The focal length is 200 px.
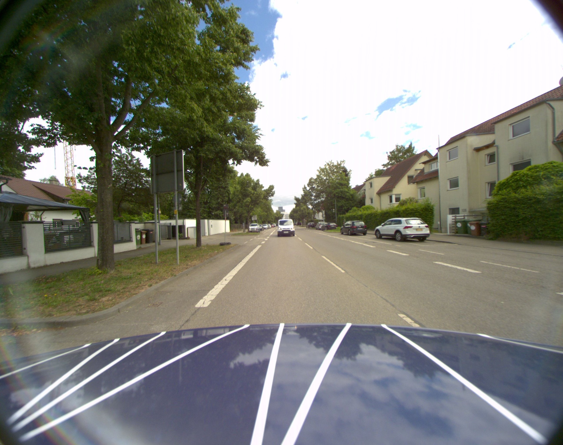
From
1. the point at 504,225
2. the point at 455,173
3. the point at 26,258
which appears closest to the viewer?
the point at 26,258

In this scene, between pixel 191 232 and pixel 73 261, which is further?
pixel 191 232

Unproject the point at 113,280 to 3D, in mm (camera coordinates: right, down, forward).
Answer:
(-4759, 1576, 5557)

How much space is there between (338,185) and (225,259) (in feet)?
119

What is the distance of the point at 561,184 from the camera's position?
8858 millimetres

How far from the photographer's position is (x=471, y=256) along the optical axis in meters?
8.35

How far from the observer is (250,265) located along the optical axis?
795 centimetres

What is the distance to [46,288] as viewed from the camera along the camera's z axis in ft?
16.5

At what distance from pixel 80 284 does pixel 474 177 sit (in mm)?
25535

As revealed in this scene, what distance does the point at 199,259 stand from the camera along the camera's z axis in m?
9.09

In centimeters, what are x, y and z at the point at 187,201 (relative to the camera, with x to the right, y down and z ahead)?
(-1872, -453, 3904)

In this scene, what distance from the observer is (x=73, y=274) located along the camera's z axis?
666 centimetres

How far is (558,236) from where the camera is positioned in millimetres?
9013

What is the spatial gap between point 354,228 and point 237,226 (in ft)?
87.7

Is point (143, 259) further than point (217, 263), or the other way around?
point (143, 259)

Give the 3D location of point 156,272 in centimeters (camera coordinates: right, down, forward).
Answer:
(-421, 160, 661)

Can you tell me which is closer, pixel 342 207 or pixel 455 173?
pixel 455 173

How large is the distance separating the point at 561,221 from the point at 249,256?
14.4m

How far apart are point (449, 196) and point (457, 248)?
38.1 feet

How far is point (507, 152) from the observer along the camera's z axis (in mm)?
14210

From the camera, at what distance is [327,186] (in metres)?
44.2

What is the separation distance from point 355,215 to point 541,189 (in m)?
22.5

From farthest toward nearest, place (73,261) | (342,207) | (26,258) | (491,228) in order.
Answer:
(342,207) → (491,228) → (73,261) → (26,258)
